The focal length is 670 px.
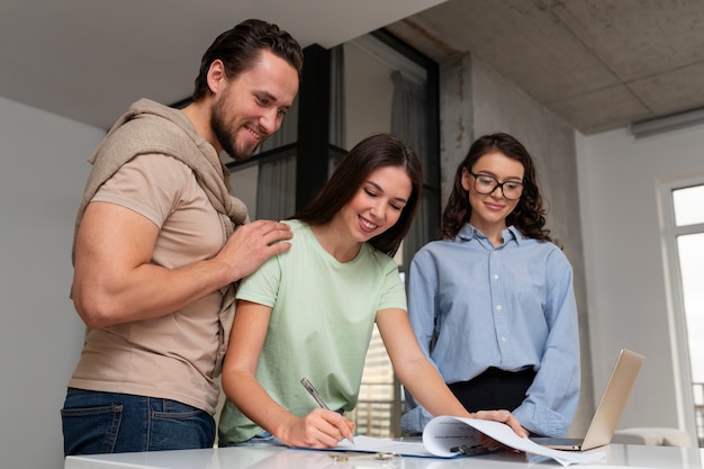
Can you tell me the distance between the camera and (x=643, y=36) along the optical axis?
425cm

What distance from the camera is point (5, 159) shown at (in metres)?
4.16

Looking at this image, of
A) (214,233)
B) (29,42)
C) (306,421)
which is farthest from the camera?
(29,42)

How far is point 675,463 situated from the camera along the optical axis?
92cm

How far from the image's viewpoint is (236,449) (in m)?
1.13

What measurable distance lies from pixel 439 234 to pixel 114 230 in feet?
4.20

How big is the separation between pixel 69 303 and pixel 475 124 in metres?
2.89

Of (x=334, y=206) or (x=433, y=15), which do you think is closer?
(x=334, y=206)

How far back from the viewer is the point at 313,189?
3385mm

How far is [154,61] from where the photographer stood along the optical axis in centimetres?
371

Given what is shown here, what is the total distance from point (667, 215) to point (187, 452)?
5194 millimetres

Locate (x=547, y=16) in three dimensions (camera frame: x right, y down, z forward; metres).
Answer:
(1.18, -1.32, 4.05)

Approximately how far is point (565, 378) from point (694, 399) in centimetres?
389

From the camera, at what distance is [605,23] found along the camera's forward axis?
4.11 metres

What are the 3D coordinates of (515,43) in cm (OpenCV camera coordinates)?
(106, -124, 434)

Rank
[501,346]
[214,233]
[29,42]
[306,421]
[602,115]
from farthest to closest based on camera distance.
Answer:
[602,115], [29,42], [501,346], [214,233], [306,421]

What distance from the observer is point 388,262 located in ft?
5.36

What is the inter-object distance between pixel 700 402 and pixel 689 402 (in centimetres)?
9

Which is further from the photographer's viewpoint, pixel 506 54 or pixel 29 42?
pixel 506 54

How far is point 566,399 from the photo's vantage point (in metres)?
1.89

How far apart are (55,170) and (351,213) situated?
3524 mm

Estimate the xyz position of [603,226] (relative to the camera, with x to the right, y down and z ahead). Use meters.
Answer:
(2.08, -0.06, 5.52)

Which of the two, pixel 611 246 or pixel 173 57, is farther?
pixel 611 246
